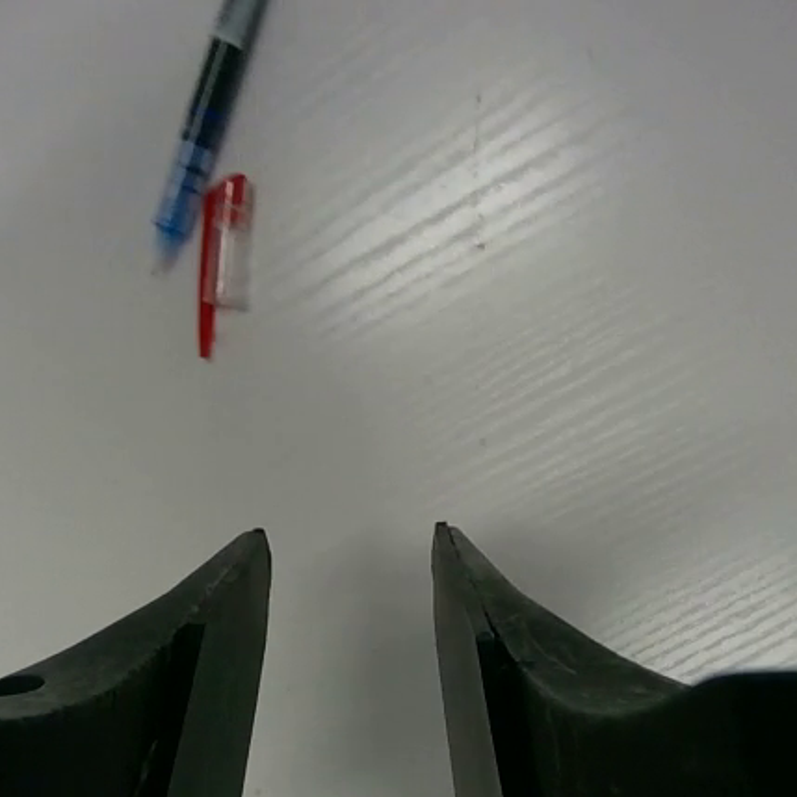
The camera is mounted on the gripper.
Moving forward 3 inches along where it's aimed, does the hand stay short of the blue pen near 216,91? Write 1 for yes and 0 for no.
1
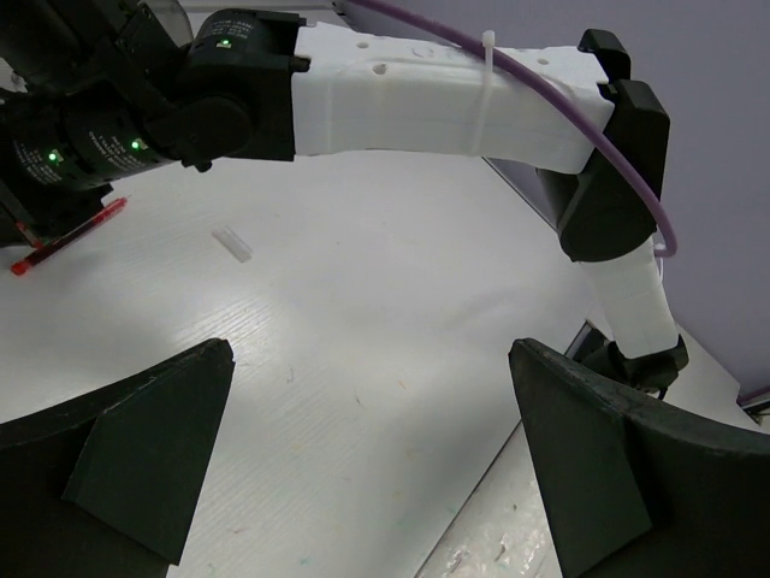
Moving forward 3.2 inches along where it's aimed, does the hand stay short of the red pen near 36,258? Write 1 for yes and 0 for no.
1
